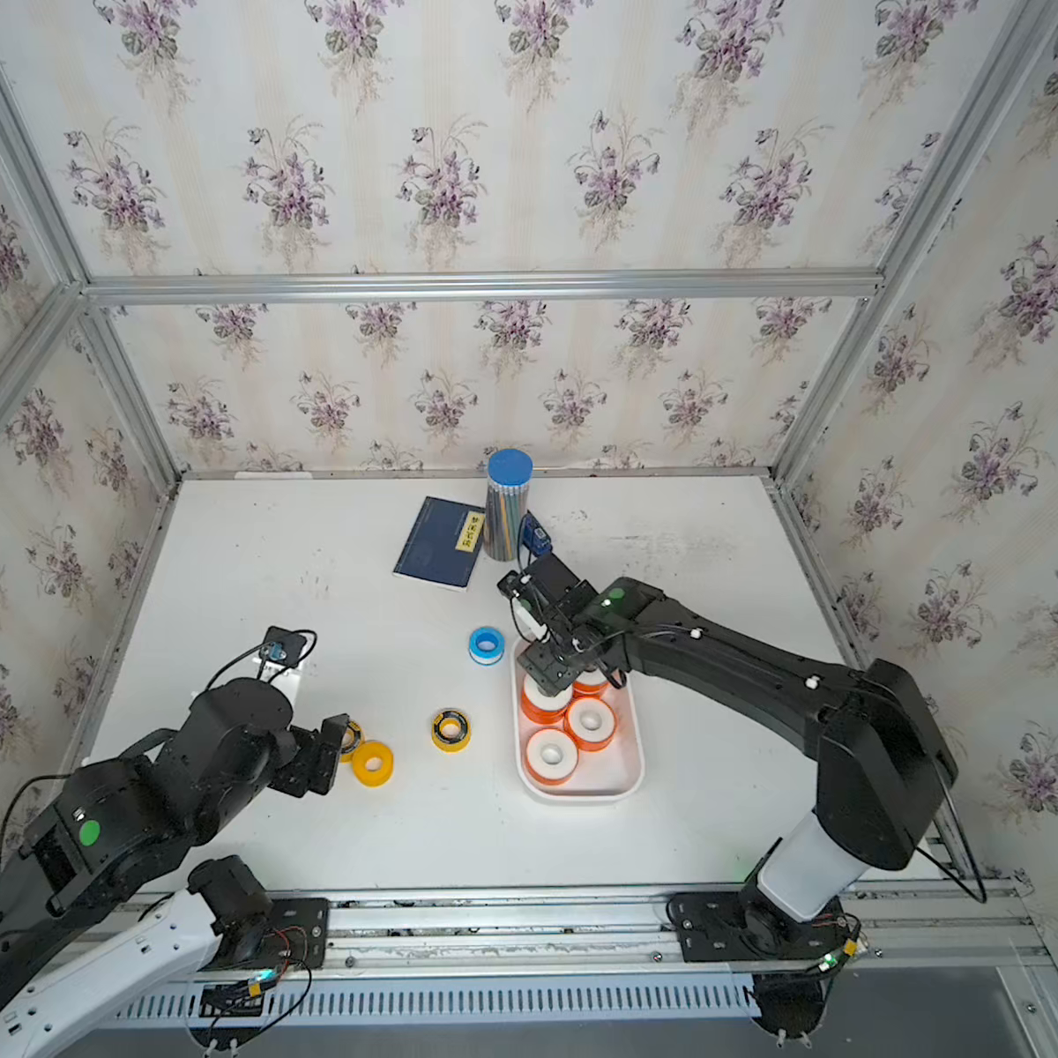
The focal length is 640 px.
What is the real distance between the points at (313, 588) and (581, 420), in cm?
57.4
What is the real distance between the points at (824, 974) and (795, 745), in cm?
42.2
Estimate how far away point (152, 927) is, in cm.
59.9
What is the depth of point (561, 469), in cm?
127.7
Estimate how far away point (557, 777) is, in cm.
84.7
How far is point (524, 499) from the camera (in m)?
0.999
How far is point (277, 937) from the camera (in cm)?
73.8
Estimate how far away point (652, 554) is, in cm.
111.5
